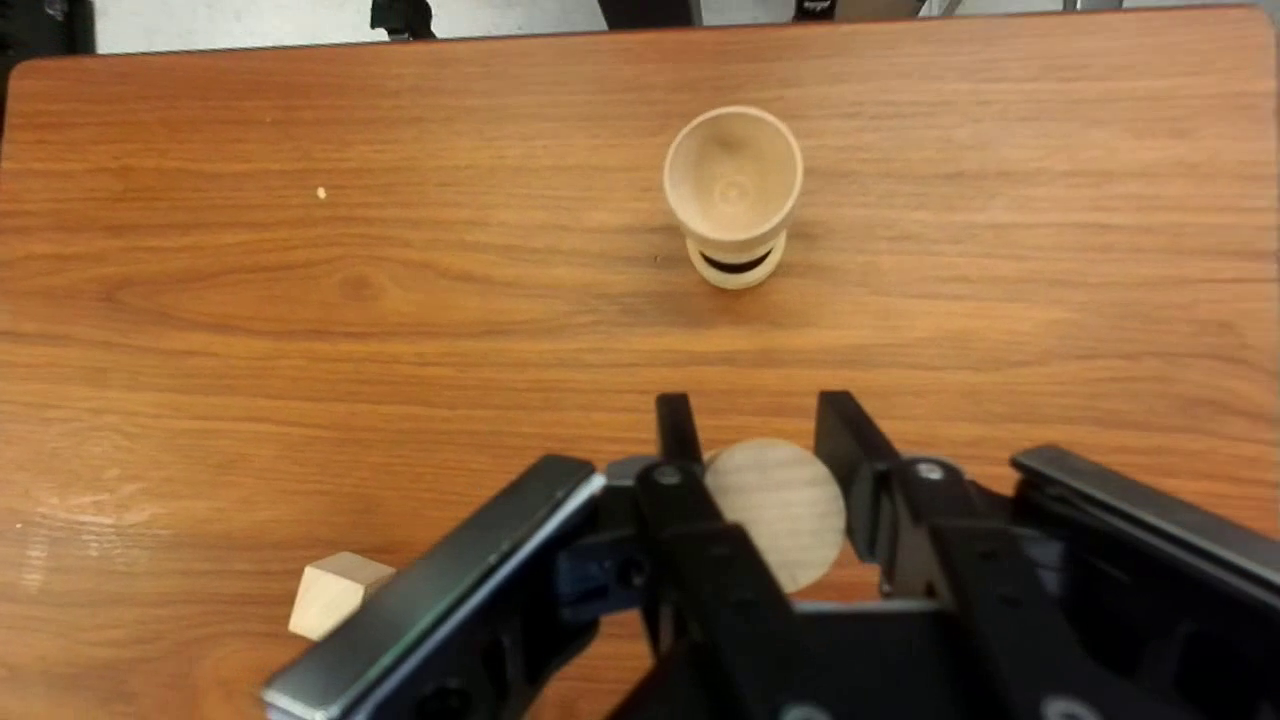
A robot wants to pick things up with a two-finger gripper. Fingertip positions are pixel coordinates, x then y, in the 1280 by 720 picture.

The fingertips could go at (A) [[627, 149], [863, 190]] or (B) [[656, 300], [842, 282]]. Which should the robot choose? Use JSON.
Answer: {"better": "A", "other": "slips"}

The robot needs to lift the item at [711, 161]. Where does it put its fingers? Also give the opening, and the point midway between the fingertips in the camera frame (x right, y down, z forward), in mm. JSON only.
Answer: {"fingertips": [[646, 214], [828, 185]], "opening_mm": 68, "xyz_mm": [36, -60, 273]}

